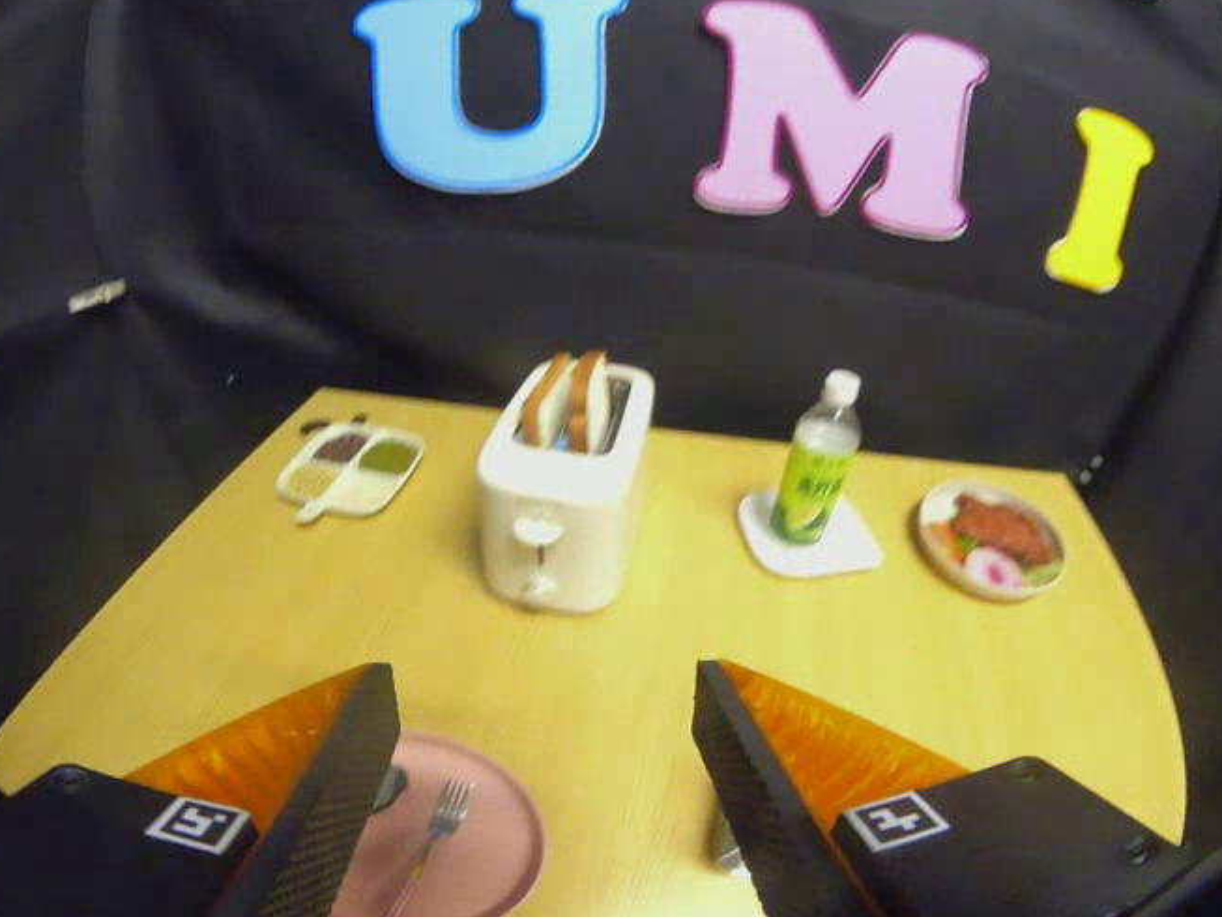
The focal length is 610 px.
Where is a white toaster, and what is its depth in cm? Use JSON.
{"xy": [562, 504], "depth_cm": 46.2}
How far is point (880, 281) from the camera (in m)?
0.67
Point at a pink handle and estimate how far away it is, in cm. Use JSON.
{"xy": [421, 859], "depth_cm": 30.6}
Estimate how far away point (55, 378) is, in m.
0.72
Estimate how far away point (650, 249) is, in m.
0.70
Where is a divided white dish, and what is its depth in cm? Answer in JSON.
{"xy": [352, 466], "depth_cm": 73.2}
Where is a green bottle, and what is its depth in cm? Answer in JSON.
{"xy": [818, 466], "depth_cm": 52.9}
